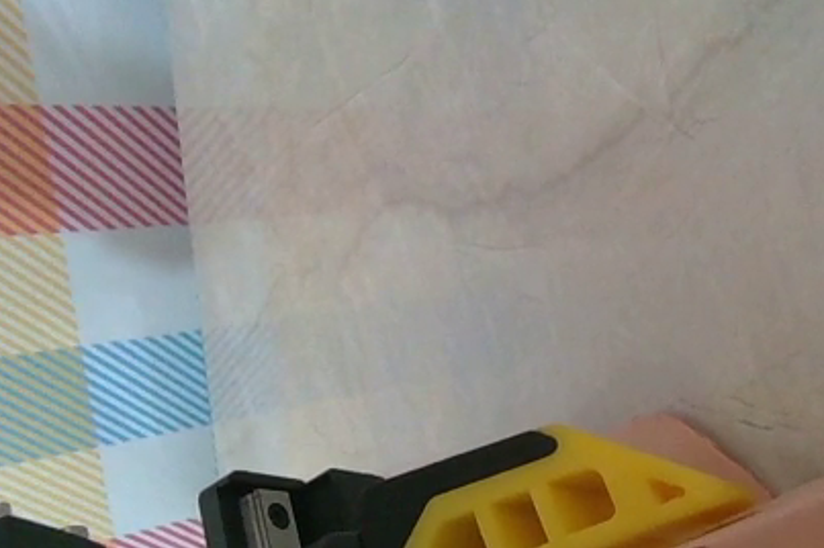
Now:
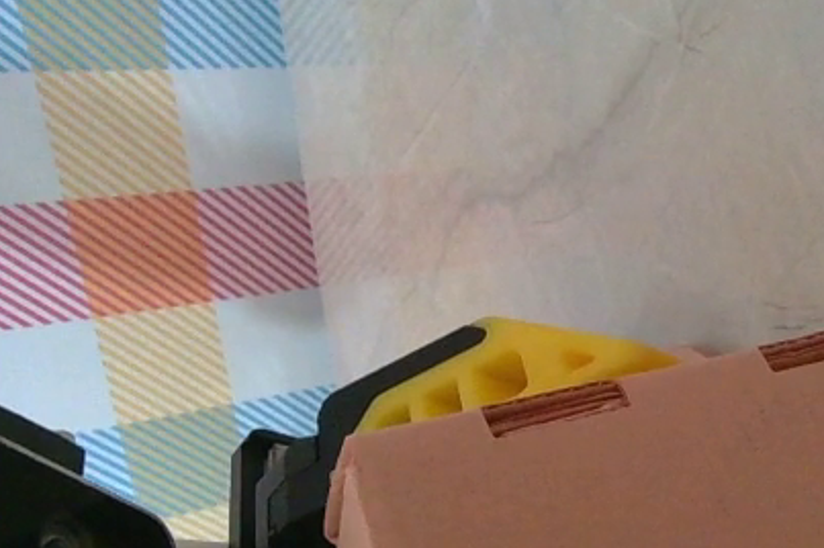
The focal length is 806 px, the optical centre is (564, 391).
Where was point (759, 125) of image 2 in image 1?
[749, 229]
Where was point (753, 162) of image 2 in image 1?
[737, 262]
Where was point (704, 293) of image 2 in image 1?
[666, 368]
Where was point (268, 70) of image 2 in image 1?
out of view
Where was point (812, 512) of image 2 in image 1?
out of view
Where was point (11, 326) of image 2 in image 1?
out of view
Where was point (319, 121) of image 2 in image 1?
[204, 55]
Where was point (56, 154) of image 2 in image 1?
out of view
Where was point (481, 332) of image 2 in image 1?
moved
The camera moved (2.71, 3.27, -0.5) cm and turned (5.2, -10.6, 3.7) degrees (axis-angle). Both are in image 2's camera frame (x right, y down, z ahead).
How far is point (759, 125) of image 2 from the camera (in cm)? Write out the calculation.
Match in image 1: (749, 229)
Lens distortion: small
Corrected for the turn = (749, 229) rotated by (-5.2, 10.6, -3.7) degrees = (901, 280)
Disparity in y = 280 - 125 = 155 px
Pixels from centre = 280 - 391 = -111 px
Depth = (focal length × move down - pixels from centre × move ahead) / disparity = (806 × 3.27 - (-111) × (-0.5)) / 155 = (2635.62 - 55.5) / 155 = 2580.12 / 155 = 16.6 cm
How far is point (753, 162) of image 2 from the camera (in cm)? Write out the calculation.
Match in image 1: (737, 262)
Lens distortion: small
Corrected for the turn = (737, 262) rotated by (-5.2, 10.6, -3.7) degrees = (891, 315)
Disparity in y = 315 - 162 = 153 px
Pixels from centre = 315 - 391 = -76 px
Depth = (focal length × move down - pixels from centre × move ahead) / disparity = (806 × 3.27 - (-76) × (-0.5)) / 153 = (2635.62 - 38) / 153 = 2597.62 / 153 = 17.0 cm
